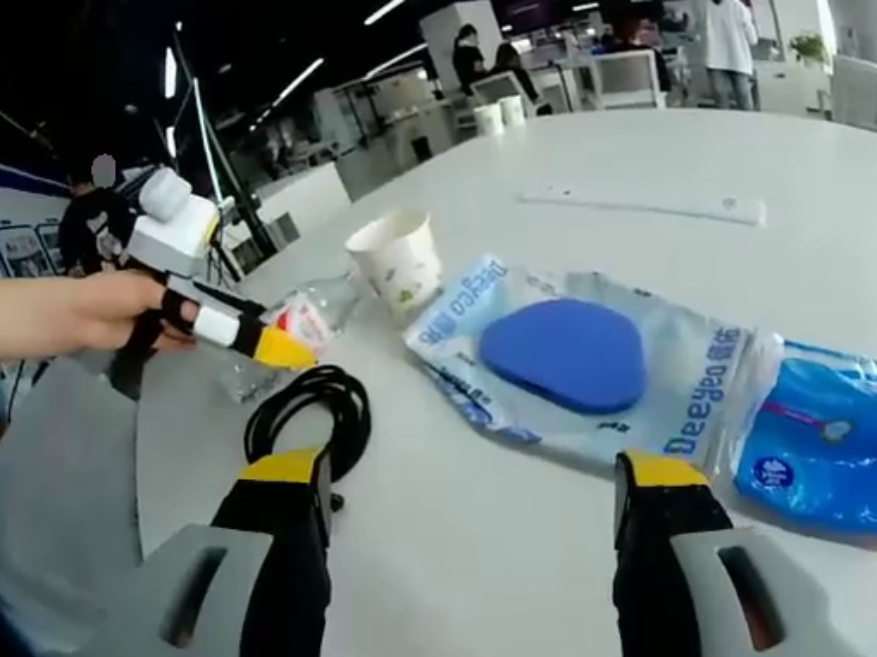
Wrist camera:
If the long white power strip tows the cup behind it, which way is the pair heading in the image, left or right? right
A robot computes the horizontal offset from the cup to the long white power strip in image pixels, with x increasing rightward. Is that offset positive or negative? positive
